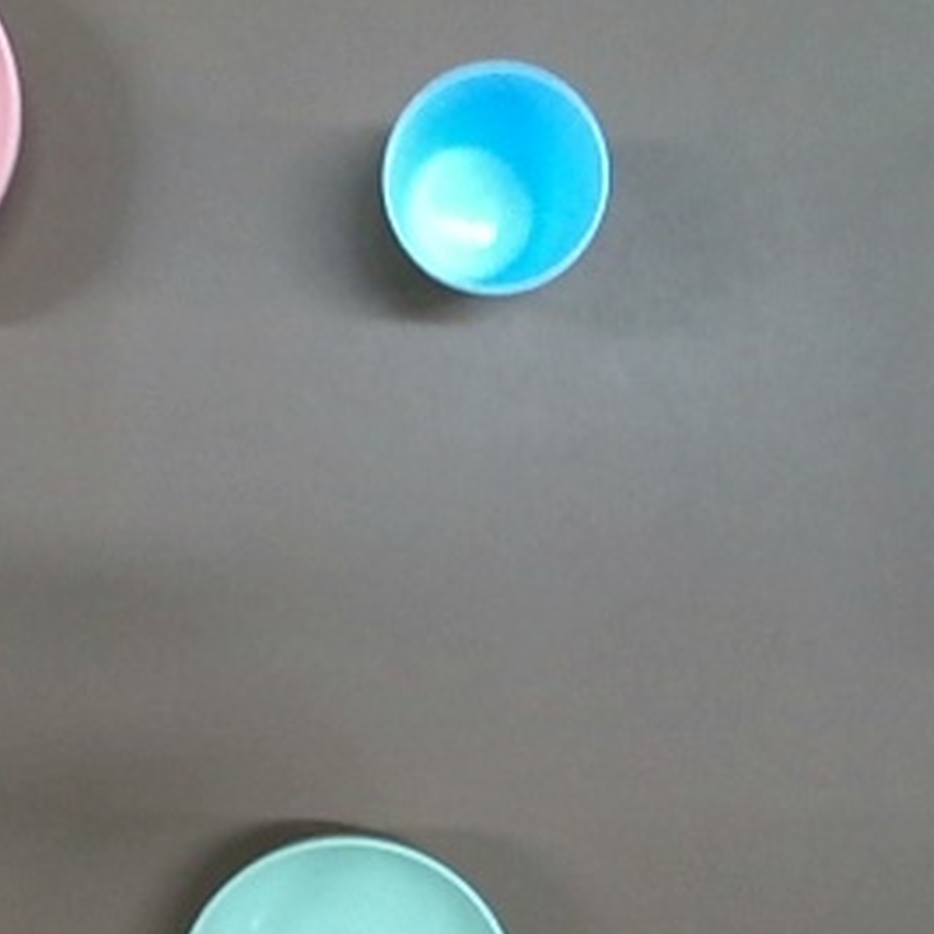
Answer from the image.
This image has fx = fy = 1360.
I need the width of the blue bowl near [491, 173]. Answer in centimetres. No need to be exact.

8 centimetres

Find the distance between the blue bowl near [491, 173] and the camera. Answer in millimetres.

508 millimetres

